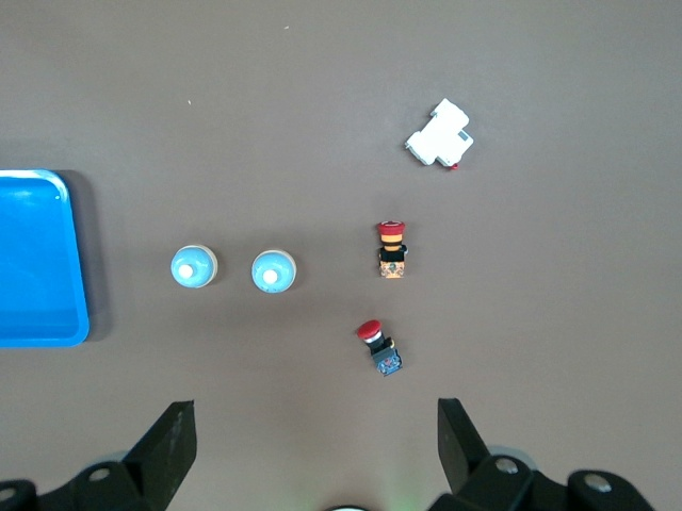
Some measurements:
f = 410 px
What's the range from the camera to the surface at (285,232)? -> around 60.5cm
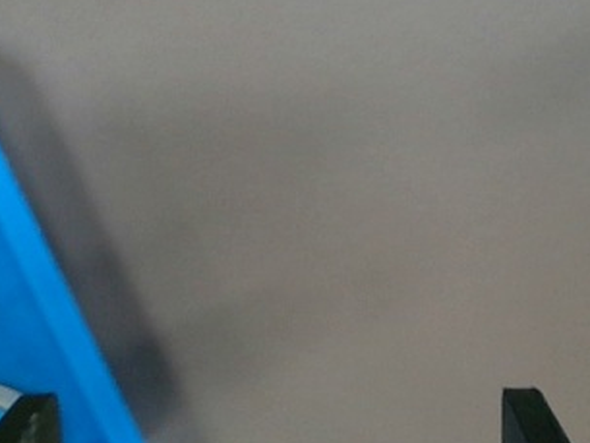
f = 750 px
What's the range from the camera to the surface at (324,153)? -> around 36.5cm
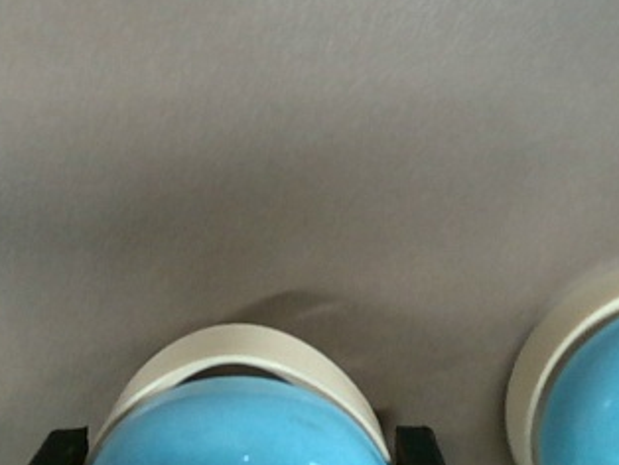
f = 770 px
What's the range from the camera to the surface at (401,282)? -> around 16.3cm
